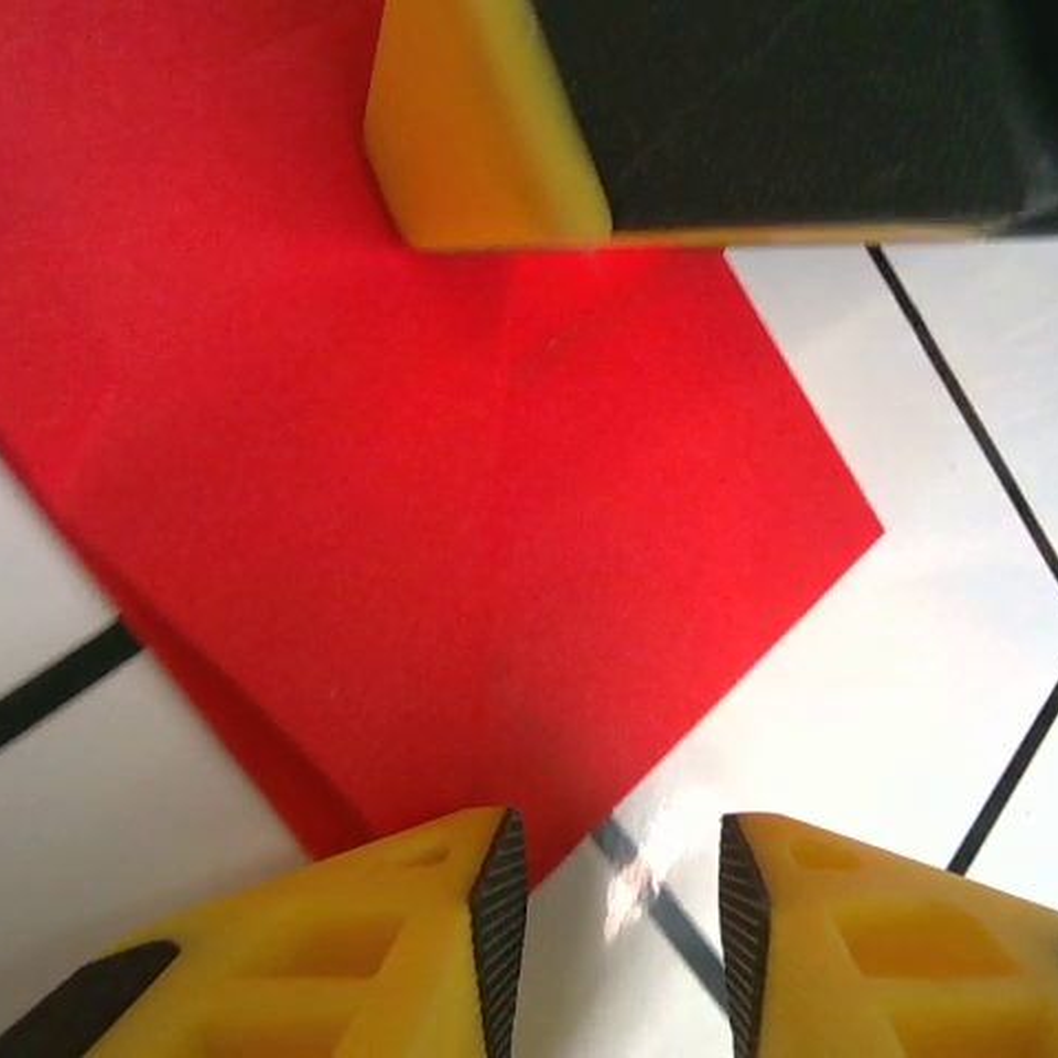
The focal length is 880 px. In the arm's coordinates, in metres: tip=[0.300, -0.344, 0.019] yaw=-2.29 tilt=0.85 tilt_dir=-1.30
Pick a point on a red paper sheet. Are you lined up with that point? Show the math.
Red paper sheet: pixel (452, 527)
Spot straight below the gripper: (572, 841)
Gap right in the image ≈ -0.017 m
Gap up in the image ≈ 0.036 m
Image right, in the arm's axes = (cos(yaw), sin(yaw)) = (cos(-2.29), sin(-2.29)) = (-0.659, -0.752)
Image up, in the arm's axes = (-sin(yaw), cos(yaw)) = (0.752, -0.659)
Move = gap right * image right + gap up * image up = -0.017 * (-0.659, -0.752) + 0.036 * (0.752, -0.659) = (0.038, -0.011) m
New position = tip + move = (0.300, -0.344) + (0.038, -0.011) = (0.338, -0.355) m
Distance to move = sqrt(0.038^2 + (-0.011)^2) = 0.040 m
Lined up (within 0.02 m)? 0.040 >= 0.02, so no
